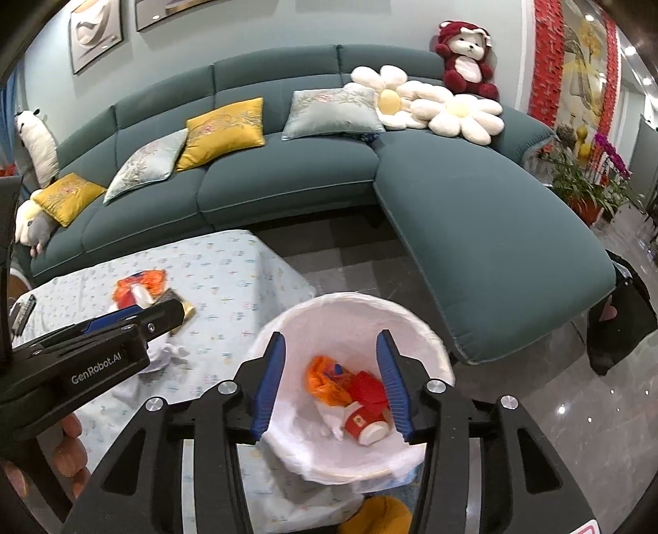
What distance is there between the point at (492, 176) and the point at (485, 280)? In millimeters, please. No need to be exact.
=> 514 millimetres.
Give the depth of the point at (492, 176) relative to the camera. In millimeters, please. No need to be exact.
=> 726 millimetres.
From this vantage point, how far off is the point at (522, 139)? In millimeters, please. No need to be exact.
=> 858 millimetres.
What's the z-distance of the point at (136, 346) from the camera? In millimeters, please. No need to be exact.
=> 81 millimetres.
